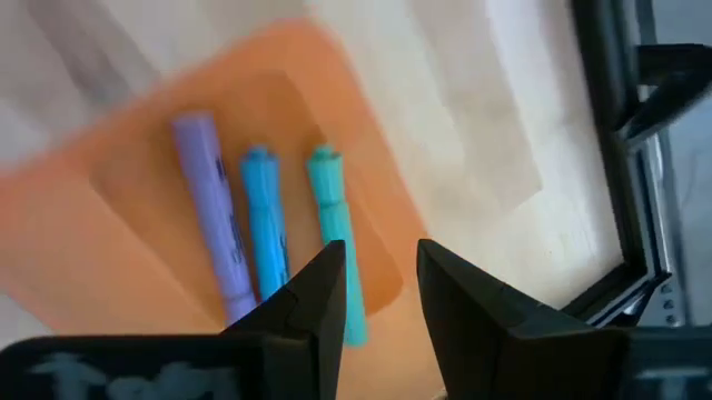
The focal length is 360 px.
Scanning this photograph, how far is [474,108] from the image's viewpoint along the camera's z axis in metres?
0.216

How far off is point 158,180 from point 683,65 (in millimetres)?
303

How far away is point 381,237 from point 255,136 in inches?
3.76

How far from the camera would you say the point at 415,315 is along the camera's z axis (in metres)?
0.251

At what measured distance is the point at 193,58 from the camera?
0.543 feet

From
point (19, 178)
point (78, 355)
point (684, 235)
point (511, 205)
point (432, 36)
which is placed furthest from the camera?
point (684, 235)

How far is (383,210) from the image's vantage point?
21.8cm

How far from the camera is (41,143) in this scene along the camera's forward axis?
6.22 inches

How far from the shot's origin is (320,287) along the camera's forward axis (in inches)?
2.94

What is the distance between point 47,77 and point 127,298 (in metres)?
0.111

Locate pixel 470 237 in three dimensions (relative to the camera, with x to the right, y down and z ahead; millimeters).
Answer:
(78, 25, 244)

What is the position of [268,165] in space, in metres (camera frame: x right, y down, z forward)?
(-0.042, -0.018, 0.179)

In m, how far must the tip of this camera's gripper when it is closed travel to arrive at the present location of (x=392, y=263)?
0.125

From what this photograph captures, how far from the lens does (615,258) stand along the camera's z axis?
29.6 centimetres

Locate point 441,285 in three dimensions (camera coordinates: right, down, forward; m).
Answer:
(0.020, 0.020, 0.084)

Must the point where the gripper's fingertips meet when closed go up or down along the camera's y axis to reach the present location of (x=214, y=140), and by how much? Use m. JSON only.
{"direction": "up", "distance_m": 0.047}

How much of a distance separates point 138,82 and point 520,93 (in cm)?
20.9

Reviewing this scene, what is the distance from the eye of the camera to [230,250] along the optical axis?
7.22 inches

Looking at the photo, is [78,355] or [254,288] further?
[254,288]

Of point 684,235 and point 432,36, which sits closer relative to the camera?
point 432,36

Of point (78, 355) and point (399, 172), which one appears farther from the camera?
point (399, 172)

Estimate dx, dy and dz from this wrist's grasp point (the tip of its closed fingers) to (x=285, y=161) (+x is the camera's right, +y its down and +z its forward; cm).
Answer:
(-4.7, -3.9, 8.3)

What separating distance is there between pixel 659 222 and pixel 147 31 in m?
0.354

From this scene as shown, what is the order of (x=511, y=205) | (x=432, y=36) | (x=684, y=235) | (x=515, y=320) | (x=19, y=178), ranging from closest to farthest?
(x=515, y=320) → (x=19, y=178) → (x=432, y=36) → (x=511, y=205) → (x=684, y=235)

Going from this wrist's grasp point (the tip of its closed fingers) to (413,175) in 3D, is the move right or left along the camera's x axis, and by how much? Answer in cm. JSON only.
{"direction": "right", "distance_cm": 2.5}

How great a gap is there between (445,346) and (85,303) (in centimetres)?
19.0

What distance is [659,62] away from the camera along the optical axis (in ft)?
0.717
